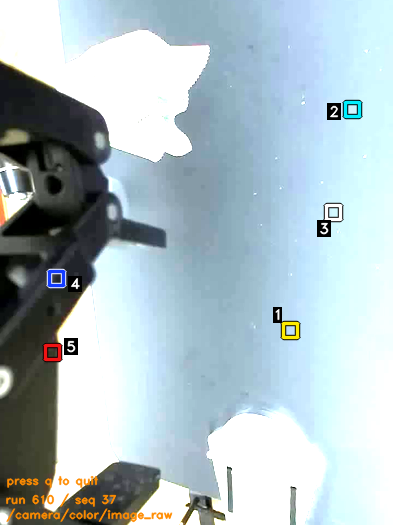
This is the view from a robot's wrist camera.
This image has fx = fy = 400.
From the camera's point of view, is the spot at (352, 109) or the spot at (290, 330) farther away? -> The spot at (290, 330), it's more distant.
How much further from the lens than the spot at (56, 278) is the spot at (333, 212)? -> Looks like 461 millimeters.
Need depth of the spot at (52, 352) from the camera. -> That's 93 millimeters.
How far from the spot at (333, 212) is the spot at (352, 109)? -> My estimate is 129 millimeters.
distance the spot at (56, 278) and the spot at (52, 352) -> About 20 millimeters.
